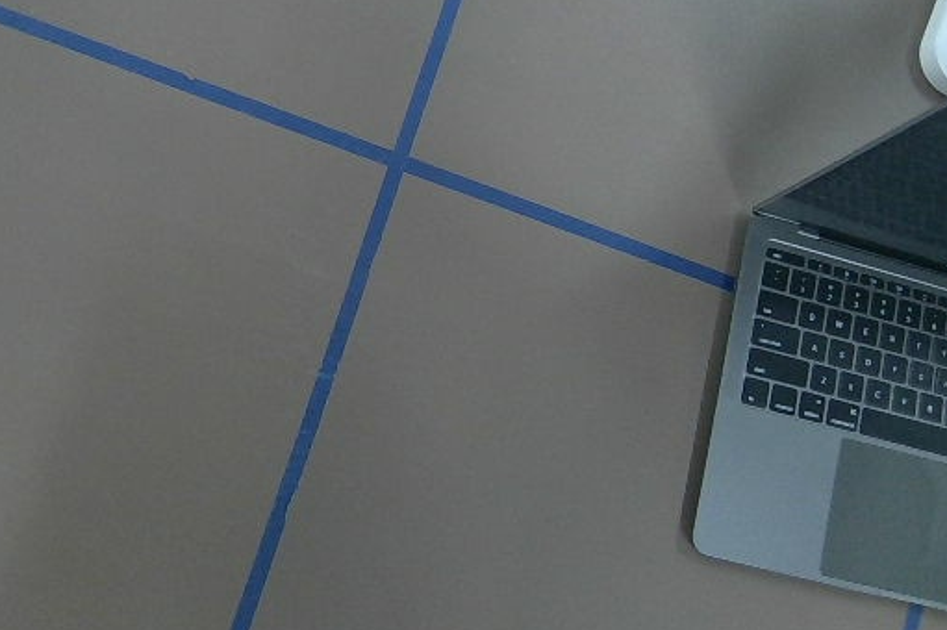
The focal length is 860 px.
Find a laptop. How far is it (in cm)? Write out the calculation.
Location: (833, 486)
Endpoints: (830, 167), (830, 584)
Size in pixels = 584 - 167 = 417 px
Real size ≈ 25.6 cm
Depth = focal length · real size / size in pixels = 860 · 25.6 / 417 = 52.8 cm
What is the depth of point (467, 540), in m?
0.50
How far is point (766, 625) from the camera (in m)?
0.52
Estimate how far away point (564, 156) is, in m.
0.54
